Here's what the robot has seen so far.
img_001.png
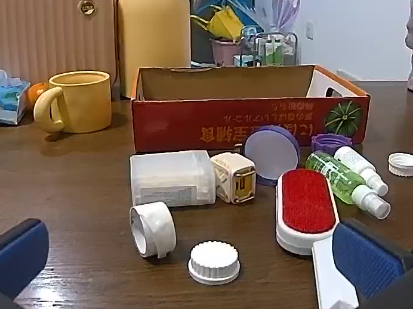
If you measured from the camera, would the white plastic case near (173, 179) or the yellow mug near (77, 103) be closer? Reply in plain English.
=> Closer: the white plastic case
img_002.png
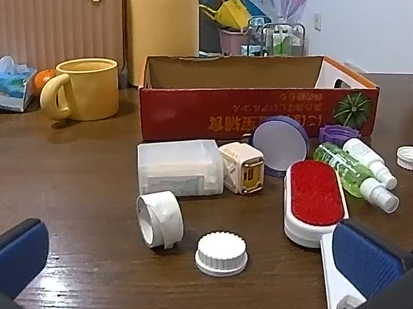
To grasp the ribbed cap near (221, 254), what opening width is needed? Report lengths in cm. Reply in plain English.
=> I'd say 4.0 centimetres.
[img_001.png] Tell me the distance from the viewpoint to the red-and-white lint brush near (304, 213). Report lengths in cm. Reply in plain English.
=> Around 37.3 centimetres.
